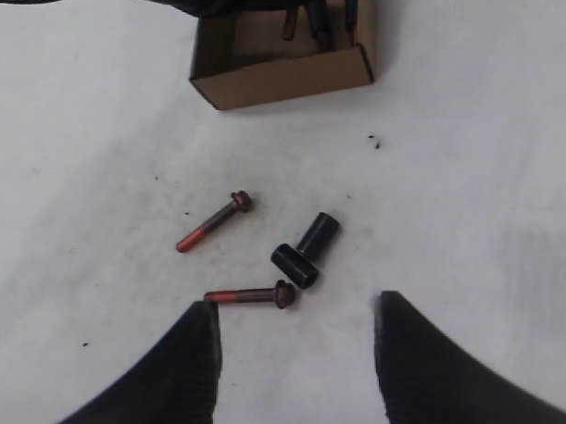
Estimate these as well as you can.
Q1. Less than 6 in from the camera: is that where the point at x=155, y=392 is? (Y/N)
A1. Y

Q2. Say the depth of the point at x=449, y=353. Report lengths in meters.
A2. 0.09

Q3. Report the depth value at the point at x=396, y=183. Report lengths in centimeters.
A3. 33

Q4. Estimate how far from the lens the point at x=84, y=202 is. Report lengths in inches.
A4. 17

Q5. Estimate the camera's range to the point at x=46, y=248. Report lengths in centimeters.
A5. 43

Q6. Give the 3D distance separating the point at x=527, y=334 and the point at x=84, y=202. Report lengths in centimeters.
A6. 38

